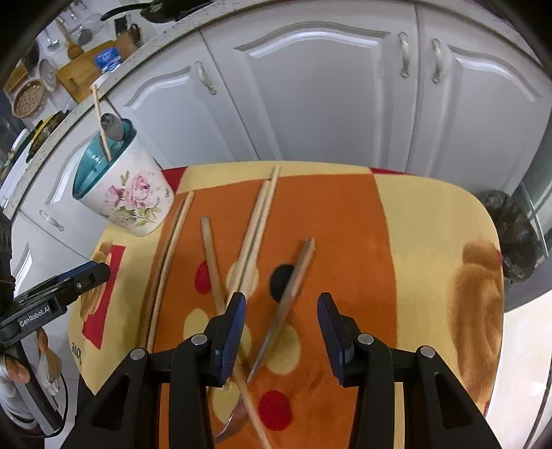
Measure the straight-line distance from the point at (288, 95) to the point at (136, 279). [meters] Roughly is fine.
approximately 0.48 m
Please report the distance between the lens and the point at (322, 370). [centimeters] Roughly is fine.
approximately 13 cm
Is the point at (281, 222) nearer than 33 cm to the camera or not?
yes
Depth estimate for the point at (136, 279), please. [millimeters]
approximately 227 mm
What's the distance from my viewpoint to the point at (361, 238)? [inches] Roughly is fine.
approximately 7 in
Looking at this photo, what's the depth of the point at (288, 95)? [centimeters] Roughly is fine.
approximately 41 cm
